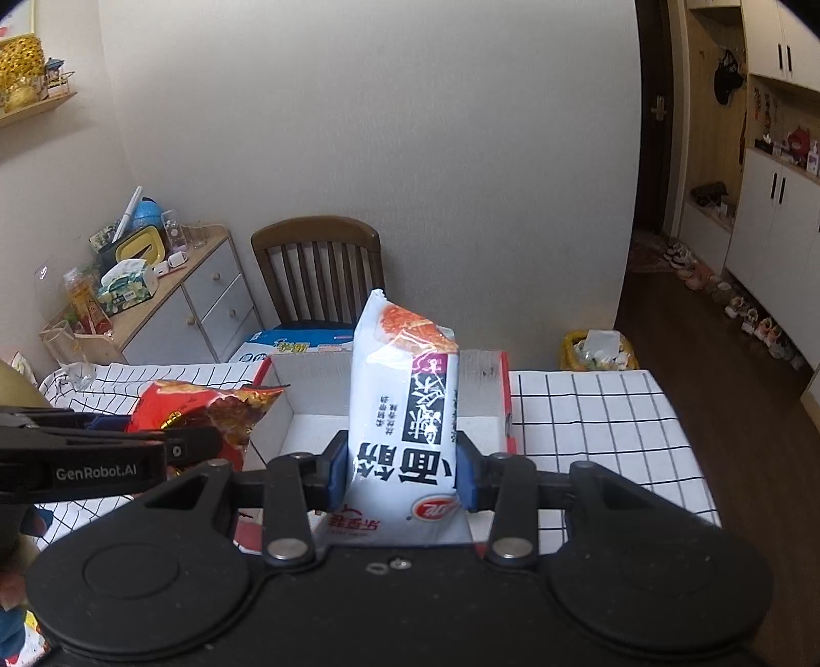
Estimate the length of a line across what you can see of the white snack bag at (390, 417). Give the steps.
True span ≈ 3.6 cm
Edges: (349, 418), (456, 416)
Span in pixels = √((456 - 349)² + (418 - 416)²) = 107 px
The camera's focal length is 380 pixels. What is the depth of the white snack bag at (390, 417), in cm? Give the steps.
Depth = focal length · true span / span in pixels = 380 · 3.6 / 107 = 12.8 cm
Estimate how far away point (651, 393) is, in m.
0.442
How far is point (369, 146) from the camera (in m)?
0.924
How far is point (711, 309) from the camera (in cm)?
169.5
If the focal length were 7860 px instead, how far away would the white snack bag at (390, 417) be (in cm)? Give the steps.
Depth = focal length · true span / span in pixels = 7860 · 3.6 / 107 = 264.4 cm
